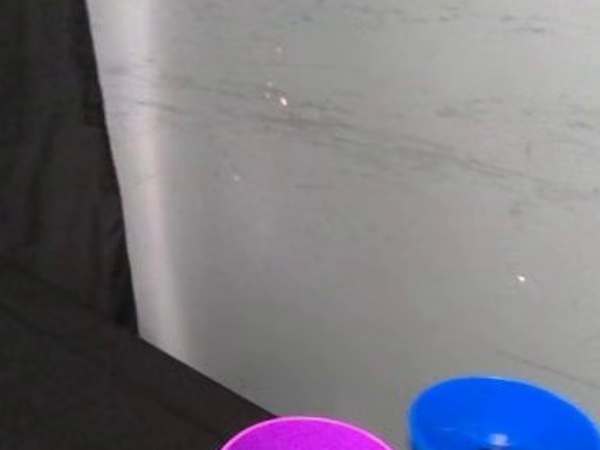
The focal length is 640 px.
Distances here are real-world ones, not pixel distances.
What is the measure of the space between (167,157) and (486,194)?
0.511m

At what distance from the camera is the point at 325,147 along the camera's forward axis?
0.784 meters

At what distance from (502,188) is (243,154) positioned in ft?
1.184

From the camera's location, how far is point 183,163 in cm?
96.5

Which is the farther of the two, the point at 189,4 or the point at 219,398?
the point at 189,4

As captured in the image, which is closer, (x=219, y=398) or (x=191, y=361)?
(x=219, y=398)

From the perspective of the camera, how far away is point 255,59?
820 mm

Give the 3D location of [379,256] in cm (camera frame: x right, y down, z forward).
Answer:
(9.3, 3.9, 77.5)

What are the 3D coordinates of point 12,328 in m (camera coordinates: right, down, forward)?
(-0.289, 0.104, 0.621)

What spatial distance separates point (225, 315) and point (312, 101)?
389mm

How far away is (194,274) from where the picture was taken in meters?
1.027

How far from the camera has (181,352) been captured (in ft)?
3.703

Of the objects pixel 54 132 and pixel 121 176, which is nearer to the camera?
pixel 54 132

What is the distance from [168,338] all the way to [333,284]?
432mm

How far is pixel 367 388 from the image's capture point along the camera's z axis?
0.847 m

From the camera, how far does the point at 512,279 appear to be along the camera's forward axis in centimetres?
67.0

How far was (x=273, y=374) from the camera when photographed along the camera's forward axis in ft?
3.194

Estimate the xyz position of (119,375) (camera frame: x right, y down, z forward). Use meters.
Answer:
(-0.159, 0.133, 0.549)

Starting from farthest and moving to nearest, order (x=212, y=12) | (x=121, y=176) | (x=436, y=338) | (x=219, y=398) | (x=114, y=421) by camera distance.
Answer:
(x=121, y=176) → (x=212, y=12) → (x=436, y=338) → (x=219, y=398) → (x=114, y=421)

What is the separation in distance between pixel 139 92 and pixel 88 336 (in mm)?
488

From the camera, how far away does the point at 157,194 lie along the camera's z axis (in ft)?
3.383

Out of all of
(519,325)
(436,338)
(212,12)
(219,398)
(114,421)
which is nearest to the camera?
(114,421)

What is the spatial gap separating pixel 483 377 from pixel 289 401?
2.483 ft
